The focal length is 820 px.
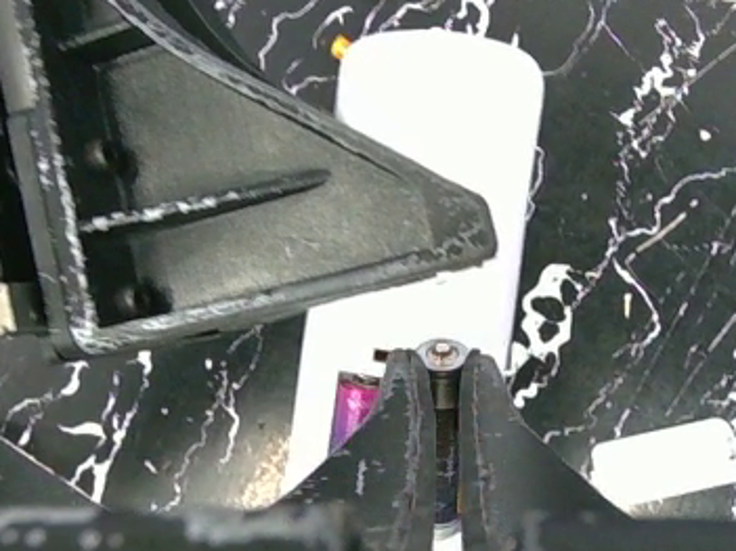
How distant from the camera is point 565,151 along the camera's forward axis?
38.3 centimetres

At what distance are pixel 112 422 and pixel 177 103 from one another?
265 mm

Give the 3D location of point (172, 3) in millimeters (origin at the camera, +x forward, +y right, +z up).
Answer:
(211, -48, 68)

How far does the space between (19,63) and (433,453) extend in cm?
12.5

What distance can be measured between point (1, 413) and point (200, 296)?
291mm

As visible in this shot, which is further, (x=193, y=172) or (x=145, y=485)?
(x=145, y=485)

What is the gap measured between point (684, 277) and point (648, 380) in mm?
50

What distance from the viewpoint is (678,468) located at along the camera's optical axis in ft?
1.114

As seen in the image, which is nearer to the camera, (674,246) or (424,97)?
(424,97)

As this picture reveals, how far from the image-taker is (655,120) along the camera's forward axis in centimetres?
37.6

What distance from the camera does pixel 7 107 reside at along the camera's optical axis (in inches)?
6.86

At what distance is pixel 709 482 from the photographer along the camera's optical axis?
1.097ft

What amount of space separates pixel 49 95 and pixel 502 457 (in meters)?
0.119

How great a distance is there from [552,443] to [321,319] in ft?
0.694

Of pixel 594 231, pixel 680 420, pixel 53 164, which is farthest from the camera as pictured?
pixel 594 231

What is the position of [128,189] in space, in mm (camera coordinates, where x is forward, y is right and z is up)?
(178, -49, 18)

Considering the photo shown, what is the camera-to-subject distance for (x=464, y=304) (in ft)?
0.554

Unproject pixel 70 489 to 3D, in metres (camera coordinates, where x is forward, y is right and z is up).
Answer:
(0.404, -0.139, -0.101)

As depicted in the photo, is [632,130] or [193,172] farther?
[632,130]

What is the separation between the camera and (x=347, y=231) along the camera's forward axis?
165mm

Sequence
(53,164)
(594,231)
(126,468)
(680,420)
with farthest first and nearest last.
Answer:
(126,468)
(594,231)
(680,420)
(53,164)

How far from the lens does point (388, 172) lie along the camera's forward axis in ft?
0.532

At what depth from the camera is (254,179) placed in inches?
6.72
